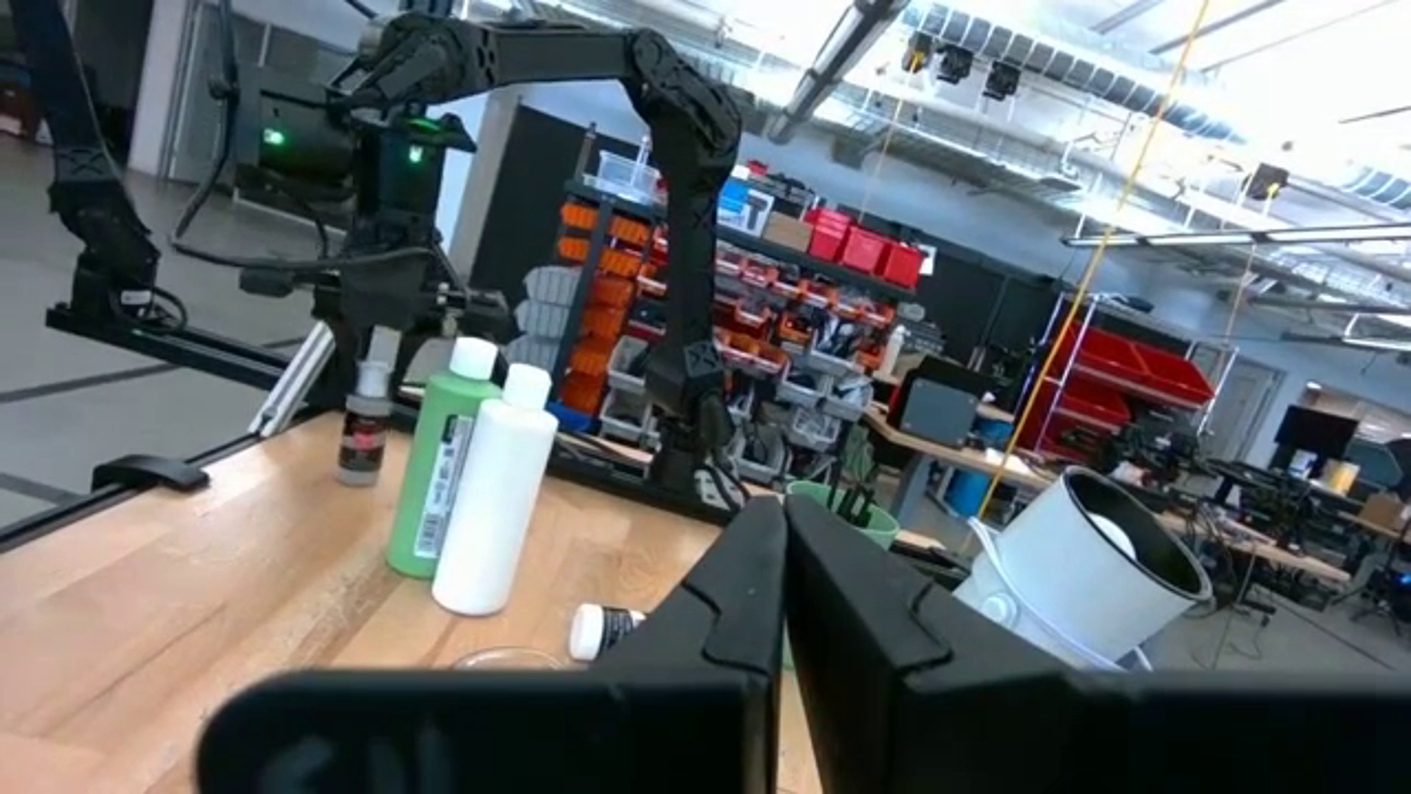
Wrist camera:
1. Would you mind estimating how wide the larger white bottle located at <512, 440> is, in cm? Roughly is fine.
5 cm
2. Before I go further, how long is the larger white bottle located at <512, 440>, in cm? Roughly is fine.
17 cm
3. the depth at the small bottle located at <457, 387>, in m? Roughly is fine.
0.46 m
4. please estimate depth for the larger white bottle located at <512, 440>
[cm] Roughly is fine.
44 cm
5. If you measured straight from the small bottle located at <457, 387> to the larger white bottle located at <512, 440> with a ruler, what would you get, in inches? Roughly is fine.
2 in
